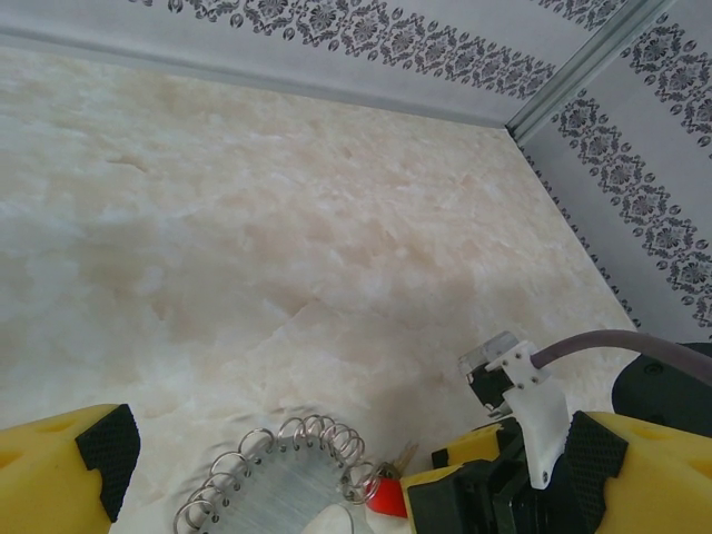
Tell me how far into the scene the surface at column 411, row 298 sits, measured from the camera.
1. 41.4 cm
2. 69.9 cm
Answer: 1
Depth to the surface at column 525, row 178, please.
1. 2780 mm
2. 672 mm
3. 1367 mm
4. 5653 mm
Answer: 2
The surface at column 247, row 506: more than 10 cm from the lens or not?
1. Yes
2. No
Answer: 1
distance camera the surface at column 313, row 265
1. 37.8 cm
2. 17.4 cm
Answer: 1
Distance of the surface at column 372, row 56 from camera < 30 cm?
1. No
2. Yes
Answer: 1
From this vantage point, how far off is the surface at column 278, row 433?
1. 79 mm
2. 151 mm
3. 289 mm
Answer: 3
